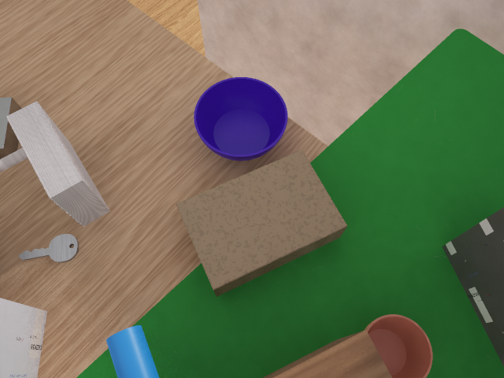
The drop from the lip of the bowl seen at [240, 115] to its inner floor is 3.1 centimeters.
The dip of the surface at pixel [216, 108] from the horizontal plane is 60 deg.
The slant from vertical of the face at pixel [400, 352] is 90 deg.
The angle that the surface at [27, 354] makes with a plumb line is 0 deg.
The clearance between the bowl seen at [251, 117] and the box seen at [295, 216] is 1.2 centimeters.
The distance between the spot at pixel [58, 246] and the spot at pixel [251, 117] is 21.0 centimeters.
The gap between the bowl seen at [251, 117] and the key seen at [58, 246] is 13.9 centimeters.
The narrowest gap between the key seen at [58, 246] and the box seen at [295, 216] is 9.2 centimeters.
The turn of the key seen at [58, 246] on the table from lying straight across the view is 11 deg.
